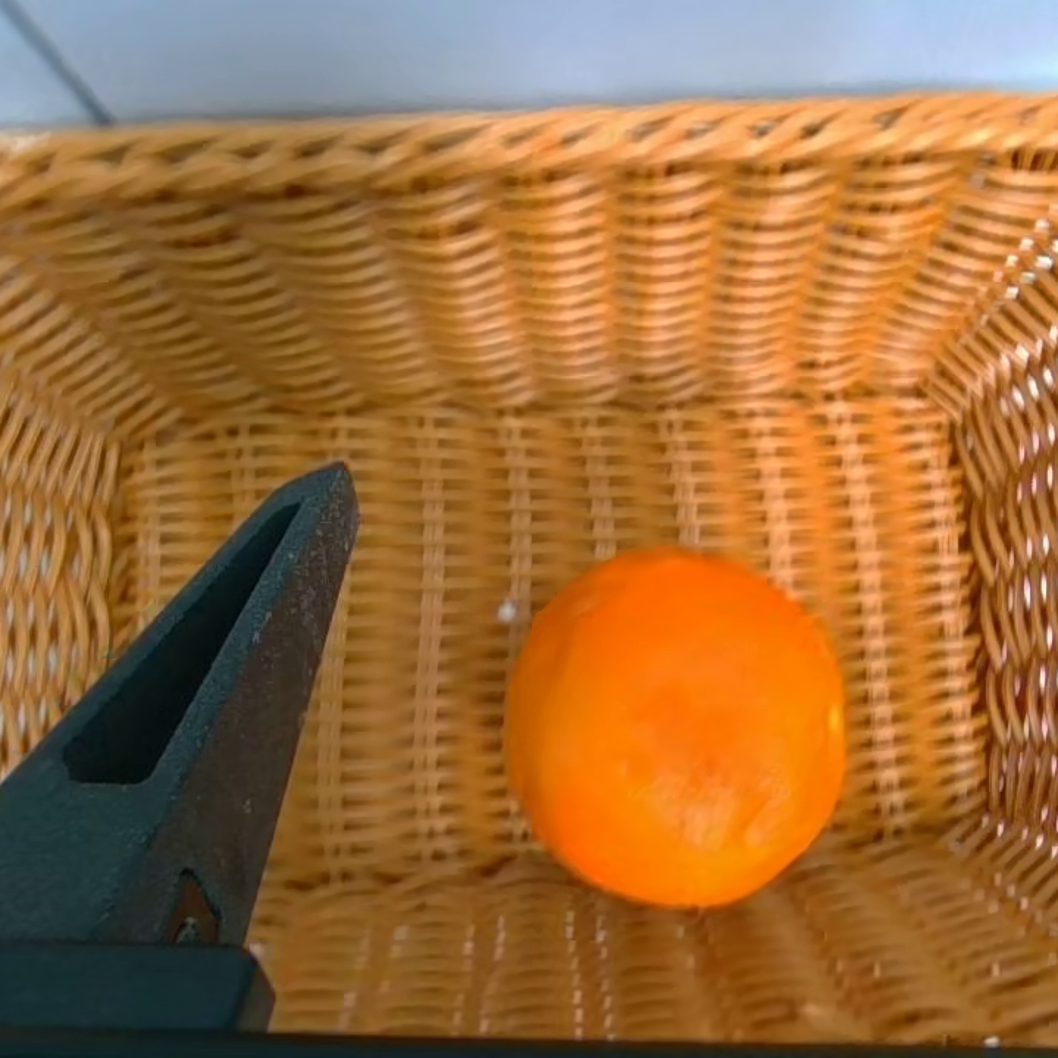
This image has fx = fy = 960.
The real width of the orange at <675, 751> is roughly 7 cm.
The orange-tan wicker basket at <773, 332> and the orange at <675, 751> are 11 cm apart.
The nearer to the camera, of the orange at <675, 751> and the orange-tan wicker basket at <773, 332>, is the orange.
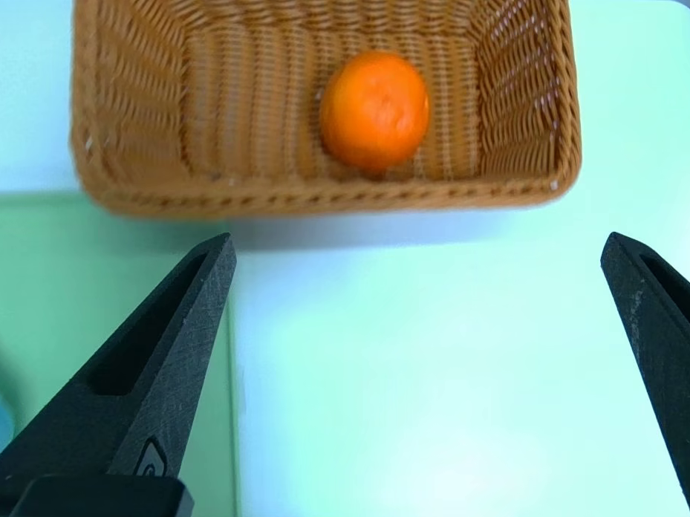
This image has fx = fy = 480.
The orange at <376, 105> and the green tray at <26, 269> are 26 cm apart.
